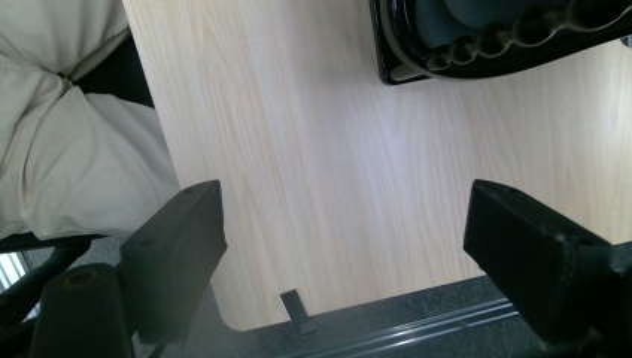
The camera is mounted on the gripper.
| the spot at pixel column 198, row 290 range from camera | 3.2 inches. |
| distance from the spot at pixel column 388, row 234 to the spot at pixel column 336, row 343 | 34.9 inches. |
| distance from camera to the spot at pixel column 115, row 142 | 16.0 inches. |
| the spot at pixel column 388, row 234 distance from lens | 14.7 inches. |
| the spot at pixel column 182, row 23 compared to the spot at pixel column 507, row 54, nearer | The spot at pixel column 507, row 54. |
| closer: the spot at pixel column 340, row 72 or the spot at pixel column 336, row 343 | The spot at pixel column 340, row 72. |
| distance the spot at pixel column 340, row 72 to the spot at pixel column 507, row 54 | 6.3 inches. |
